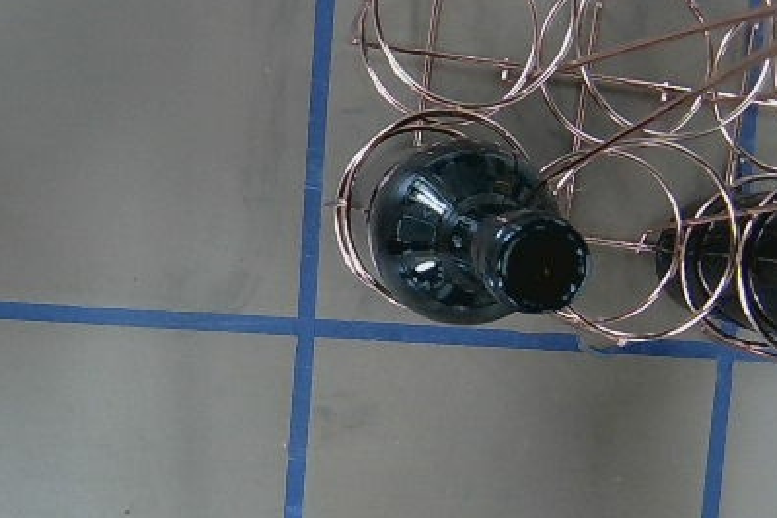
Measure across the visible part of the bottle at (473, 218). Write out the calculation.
Real size ≈ 6.9 cm
Edges: (459, 138), (493, 320)
Apparent size = √((493 - 459)² + (320 - 138)²) = 185 px
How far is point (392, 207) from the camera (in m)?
0.331
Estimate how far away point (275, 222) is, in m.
0.489
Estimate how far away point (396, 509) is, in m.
0.505
